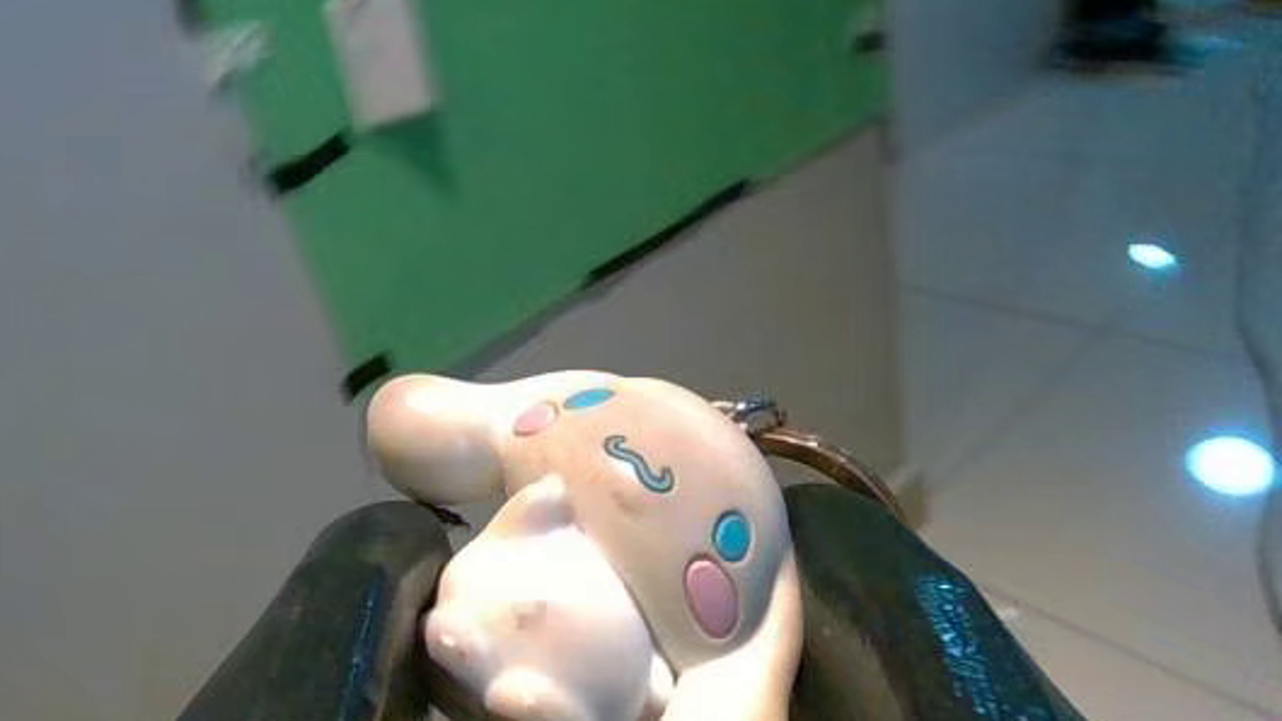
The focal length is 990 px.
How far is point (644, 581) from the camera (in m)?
0.08
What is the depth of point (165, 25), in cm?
53.7
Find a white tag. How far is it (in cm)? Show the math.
Position in the image: (371, 20)
Edge pixels: (340, 64), (424, 42)
Size in pixels = √((424 − 340)² + (64 − 42)²) = 87 px
True size ≈ 5.4 cm
Depth = focal length × true size ÷ size in pixels = 990 × 5.4 ÷ 87 = 61.4 cm
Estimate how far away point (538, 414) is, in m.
0.10
